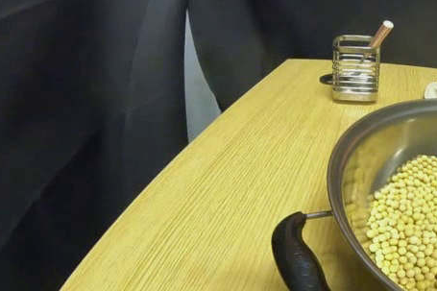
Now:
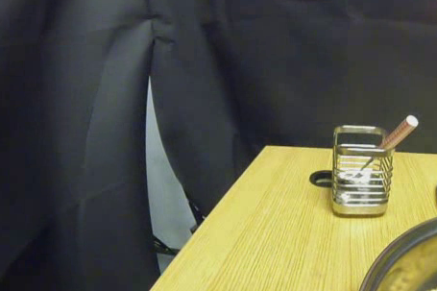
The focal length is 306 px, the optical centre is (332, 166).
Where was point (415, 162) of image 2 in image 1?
[414, 72]
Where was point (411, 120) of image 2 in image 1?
[387, 24]
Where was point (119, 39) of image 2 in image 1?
out of view
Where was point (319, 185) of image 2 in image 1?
[326, 83]
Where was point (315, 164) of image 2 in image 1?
[326, 70]
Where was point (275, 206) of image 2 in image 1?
[287, 97]
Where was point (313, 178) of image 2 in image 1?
[322, 79]
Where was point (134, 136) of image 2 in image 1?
[174, 59]
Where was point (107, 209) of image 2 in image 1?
[150, 119]
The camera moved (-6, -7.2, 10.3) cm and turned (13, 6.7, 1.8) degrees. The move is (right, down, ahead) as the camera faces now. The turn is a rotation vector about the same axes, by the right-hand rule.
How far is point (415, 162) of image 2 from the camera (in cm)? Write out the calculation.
Same point in image 1: (414, 72)
Lens distortion: too large to triangulate
Depth by eye ≈ 56.3 cm
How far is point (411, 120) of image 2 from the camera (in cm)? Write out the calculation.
Same point in image 1: (387, 24)
Lens distortion: too large to triangulate
Depth by eye ≈ 31.2 cm
